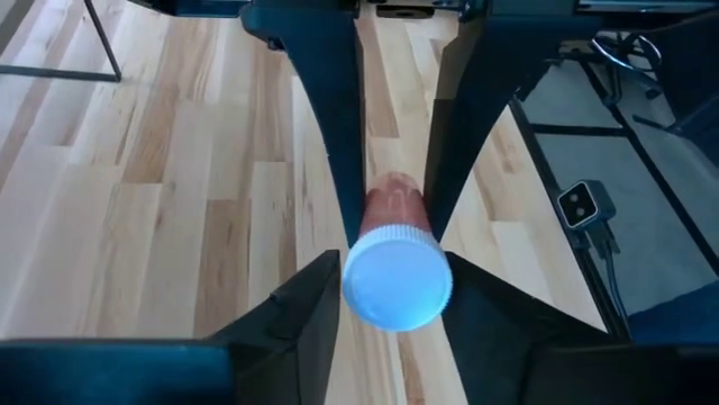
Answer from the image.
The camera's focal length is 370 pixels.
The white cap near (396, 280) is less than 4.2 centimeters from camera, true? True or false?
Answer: False.
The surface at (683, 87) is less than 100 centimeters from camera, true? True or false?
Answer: False.
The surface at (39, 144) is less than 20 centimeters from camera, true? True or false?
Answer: False.
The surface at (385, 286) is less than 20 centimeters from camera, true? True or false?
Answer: True.
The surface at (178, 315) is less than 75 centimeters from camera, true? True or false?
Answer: True.
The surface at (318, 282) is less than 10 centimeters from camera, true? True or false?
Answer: True.
